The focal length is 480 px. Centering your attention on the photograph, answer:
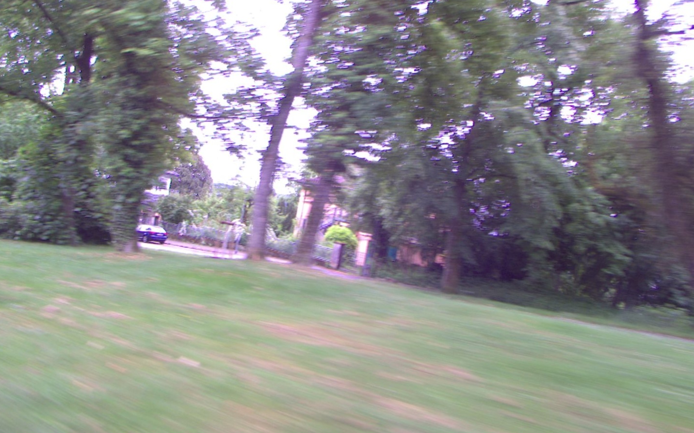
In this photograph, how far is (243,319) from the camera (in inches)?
252

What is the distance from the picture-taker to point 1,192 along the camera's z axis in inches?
689

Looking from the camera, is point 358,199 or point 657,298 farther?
point 657,298

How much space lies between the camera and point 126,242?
12782 millimetres

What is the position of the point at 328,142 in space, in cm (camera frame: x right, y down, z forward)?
(-44, -164, 1125)

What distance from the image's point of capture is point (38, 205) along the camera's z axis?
15.5m

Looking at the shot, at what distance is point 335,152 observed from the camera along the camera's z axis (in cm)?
1206

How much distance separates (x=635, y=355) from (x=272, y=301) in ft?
16.7

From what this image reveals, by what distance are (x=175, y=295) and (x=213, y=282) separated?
1.14 meters

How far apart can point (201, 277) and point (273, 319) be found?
135 inches

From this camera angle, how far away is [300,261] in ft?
39.2

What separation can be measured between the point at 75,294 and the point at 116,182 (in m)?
6.51

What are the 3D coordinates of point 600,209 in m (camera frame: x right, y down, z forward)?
(12.71, -0.31, 24.33)

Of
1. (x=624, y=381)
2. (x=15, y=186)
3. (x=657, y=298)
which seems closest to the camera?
(x=624, y=381)

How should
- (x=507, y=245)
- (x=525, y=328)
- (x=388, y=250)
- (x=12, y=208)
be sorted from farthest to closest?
(x=388, y=250), (x=507, y=245), (x=12, y=208), (x=525, y=328)

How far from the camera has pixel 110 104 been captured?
12.6 metres

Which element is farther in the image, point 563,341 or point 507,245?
point 507,245

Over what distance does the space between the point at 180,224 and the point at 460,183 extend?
107 ft

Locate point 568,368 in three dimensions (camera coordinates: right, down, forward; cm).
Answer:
(229, 152, 490)

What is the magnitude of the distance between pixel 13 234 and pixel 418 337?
1567cm

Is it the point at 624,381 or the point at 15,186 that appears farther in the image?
the point at 15,186

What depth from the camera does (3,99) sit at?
51.9 feet

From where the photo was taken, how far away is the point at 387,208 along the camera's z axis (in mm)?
24659
